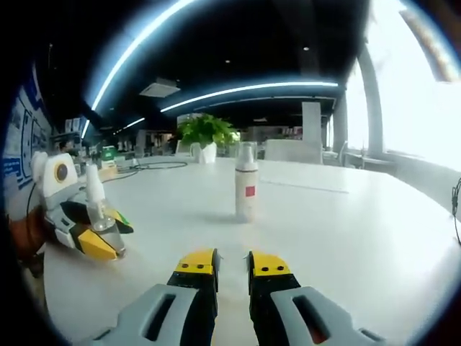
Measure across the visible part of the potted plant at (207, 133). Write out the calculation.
Physical span ≈ 26.2 cm
Opposite edges: (190, 148), (224, 120)
Span in the image = √((224 − 190)² + (148 − 120)²) = 44 px
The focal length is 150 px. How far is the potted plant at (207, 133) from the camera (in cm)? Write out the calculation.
Depth = focal length × physical span / span in the image = 150 × 26.2 / 44 = 89.3 cm
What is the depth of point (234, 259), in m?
0.150
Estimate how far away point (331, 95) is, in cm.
354.8
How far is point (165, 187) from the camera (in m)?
0.416
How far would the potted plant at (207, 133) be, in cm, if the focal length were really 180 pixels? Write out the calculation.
Depth = focal length × physical span / span in the image = 180 × 26.2 / 44 = 107.2 cm
